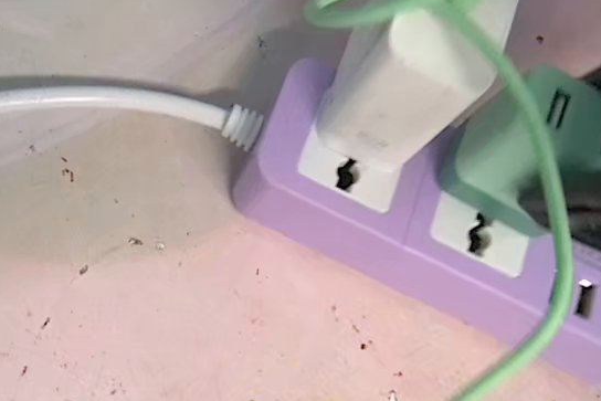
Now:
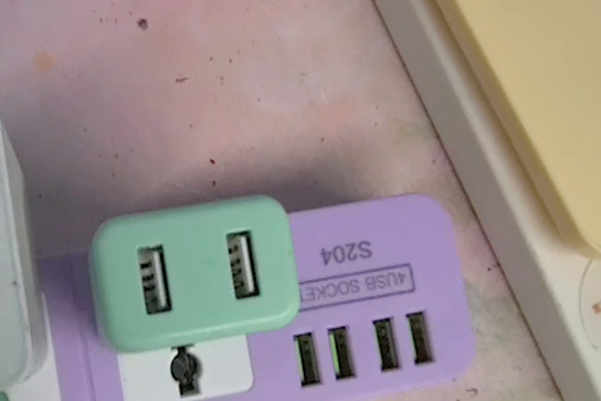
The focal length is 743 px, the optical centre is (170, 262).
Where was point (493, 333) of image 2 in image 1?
out of view
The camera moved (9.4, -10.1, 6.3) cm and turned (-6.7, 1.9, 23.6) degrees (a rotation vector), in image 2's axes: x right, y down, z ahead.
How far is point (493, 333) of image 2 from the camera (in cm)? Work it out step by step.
In image 1: out of view, so can't triangulate
Estimated depth: about 22.9 cm
